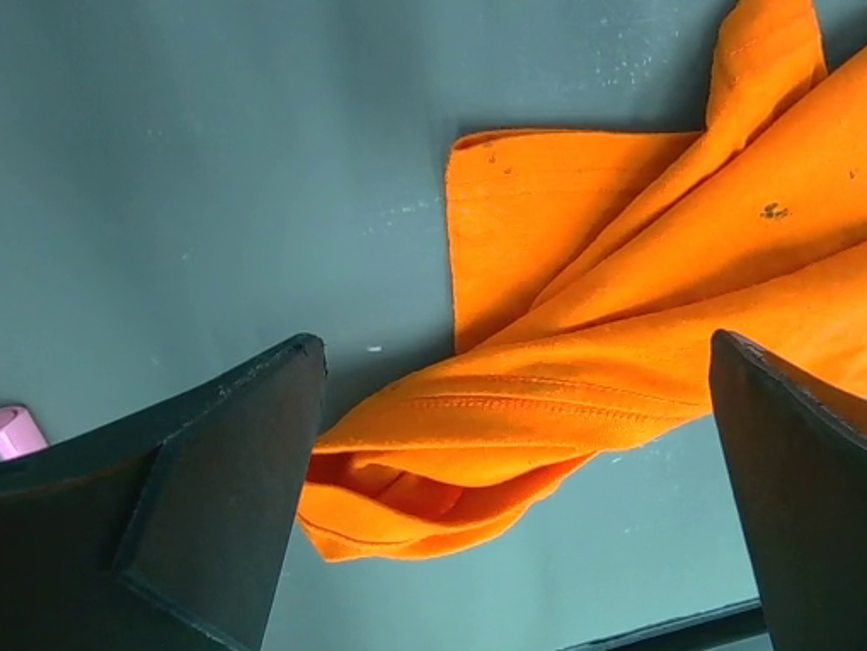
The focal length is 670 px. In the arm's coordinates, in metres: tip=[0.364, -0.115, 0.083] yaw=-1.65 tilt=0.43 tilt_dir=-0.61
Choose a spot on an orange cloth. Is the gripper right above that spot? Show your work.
Orange cloth: at (850, 218)
Going straight down, the gripper lands at: (469, 227)
Gap right in the image: about 0.115 m
Gap up in the image: about 0.001 m
Image right, in the arm's axes = (cos(yaw), sin(yaw)) = (cos(-1.65), sin(-1.65)) = (-0.079, -0.997)
Image up, in the arm's axes = (-sin(yaw), cos(yaw)) = (0.997, -0.079)
Move = gap right * image right + gap up * image up = 0.115 * (-0.079, -0.997) + 0.001 * (0.997, -0.079) = (-0.008, -0.115) m
Target = tip + move = (0.364, -0.115) + (-0.008, -0.115) = (0.356, -0.230) m
Distance to move = sqrt((-0.008)^2 + (-0.115)^2) = 0.115 m
Lined up (within 0.02 m)? 0.115 >= 0.02, so no
